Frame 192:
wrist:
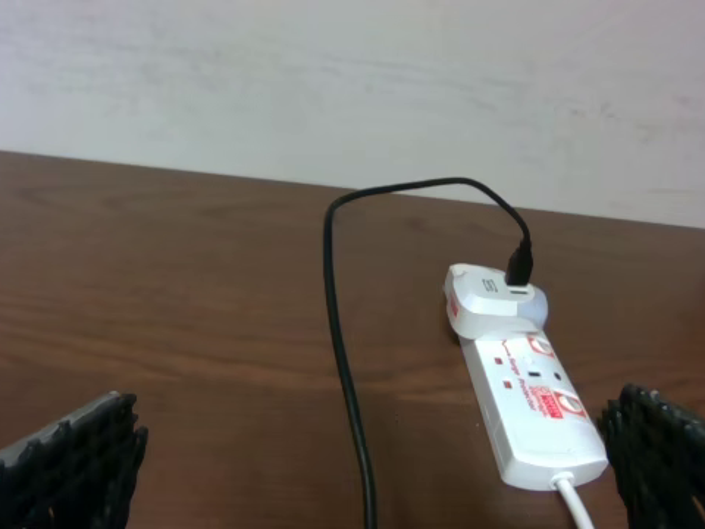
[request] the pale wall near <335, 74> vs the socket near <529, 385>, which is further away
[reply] The pale wall.
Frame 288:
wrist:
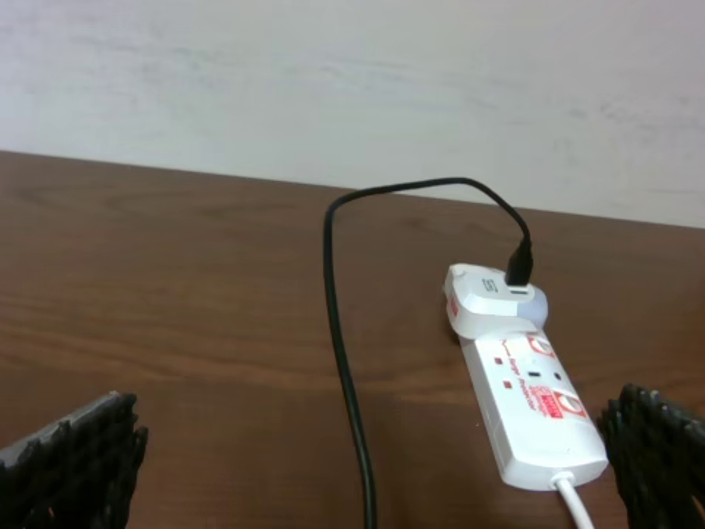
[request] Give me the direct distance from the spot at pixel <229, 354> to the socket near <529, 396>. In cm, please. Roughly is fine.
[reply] Approximately 20 centimetres.
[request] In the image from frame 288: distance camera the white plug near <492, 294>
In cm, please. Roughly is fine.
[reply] Approximately 34 centimetres.
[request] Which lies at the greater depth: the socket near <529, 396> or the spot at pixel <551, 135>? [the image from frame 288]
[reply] The spot at pixel <551, 135>.
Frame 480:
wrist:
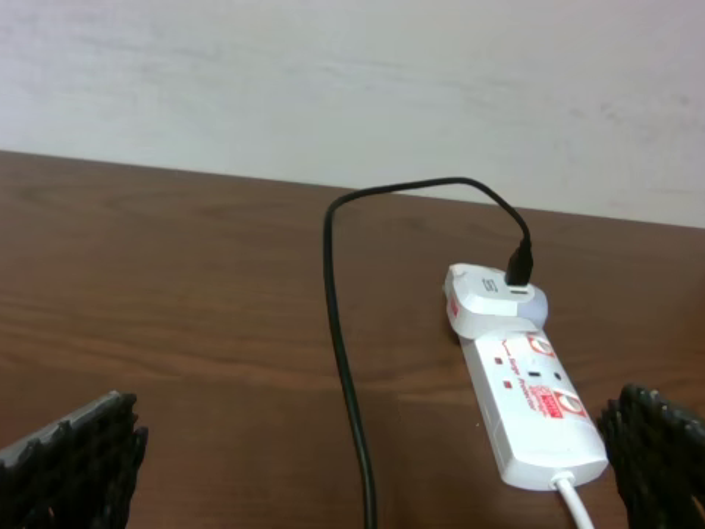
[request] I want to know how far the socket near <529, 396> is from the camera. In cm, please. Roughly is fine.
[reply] Approximately 30 centimetres.
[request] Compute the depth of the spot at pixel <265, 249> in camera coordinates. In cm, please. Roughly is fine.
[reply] Approximately 46 centimetres.
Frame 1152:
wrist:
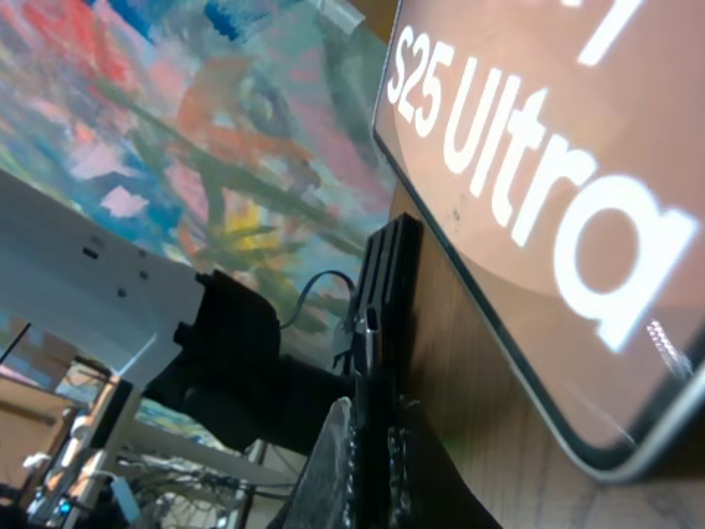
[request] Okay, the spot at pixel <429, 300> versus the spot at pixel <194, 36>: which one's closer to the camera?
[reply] The spot at pixel <429, 300>.
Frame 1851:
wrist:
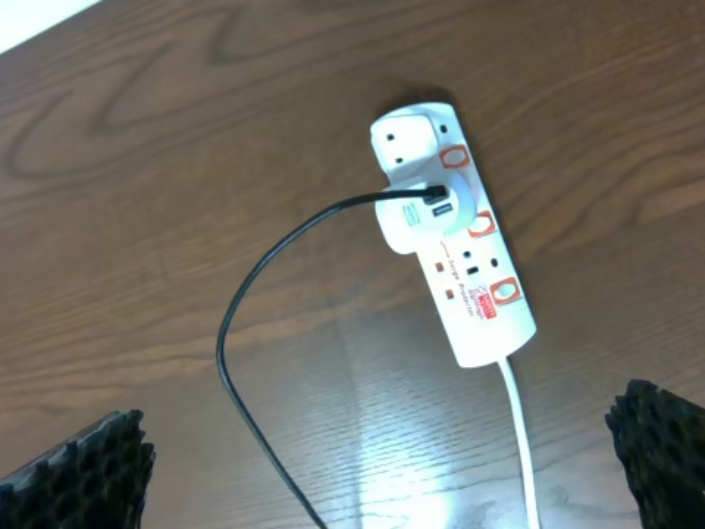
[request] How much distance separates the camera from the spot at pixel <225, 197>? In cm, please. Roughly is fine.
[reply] Approximately 43 centimetres.
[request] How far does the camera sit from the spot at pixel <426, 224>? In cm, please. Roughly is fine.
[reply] Approximately 34 centimetres.
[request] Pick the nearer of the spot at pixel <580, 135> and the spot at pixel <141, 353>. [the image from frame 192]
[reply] The spot at pixel <141, 353>.
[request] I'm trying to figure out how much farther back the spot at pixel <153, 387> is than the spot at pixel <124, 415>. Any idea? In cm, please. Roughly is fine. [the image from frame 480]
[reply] Approximately 21 centimetres.
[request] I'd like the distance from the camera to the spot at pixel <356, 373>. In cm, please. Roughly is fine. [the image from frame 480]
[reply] Approximately 33 centimetres.
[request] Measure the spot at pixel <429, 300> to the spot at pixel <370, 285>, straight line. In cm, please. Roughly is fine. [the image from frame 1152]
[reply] Approximately 7 centimetres.
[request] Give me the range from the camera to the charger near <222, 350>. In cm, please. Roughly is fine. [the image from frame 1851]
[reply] Approximately 43 centimetres.
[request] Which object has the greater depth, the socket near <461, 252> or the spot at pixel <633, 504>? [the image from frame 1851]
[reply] The socket near <461, 252>.
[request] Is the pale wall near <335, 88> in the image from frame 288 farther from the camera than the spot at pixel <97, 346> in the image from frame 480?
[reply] Yep.
